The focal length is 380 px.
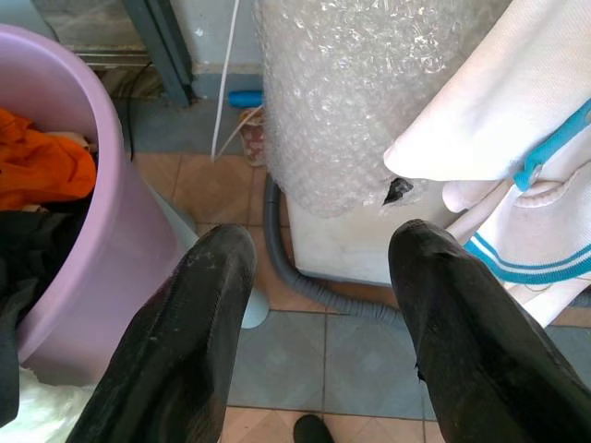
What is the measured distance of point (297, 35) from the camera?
0.21 meters

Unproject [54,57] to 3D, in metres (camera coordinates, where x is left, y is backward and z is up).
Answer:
(0.197, -0.302, 0.133)

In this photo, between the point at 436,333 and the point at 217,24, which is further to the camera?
the point at 217,24

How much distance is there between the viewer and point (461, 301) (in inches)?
2.58

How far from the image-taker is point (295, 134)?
10.98 inches

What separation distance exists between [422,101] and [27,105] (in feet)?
1.24

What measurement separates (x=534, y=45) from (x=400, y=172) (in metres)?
0.10

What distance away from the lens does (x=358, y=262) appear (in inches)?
25.49

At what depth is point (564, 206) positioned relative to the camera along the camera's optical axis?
0.23 metres

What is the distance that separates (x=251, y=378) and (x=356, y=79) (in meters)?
0.70

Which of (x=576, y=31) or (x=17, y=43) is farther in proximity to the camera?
(x=17, y=43)

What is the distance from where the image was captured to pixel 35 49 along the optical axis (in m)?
0.31

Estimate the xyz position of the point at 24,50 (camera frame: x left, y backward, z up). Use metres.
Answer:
(0.235, -0.321, 0.148)

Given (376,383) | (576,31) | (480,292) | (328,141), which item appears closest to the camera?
(480,292)

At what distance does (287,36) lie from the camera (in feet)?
0.69

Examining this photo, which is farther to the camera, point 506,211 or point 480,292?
point 506,211

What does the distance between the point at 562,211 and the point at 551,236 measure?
0.02 metres

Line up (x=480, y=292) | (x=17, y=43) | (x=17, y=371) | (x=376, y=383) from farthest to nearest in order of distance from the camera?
(x=376, y=383), (x=17, y=43), (x=17, y=371), (x=480, y=292)

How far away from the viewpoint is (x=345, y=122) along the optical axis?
247 millimetres

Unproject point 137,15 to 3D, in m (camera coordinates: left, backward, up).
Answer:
(0.348, -0.802, 0.445)

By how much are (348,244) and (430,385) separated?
18.65 inches

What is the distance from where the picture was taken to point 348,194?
31.8 cm

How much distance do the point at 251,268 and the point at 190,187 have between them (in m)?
0.85
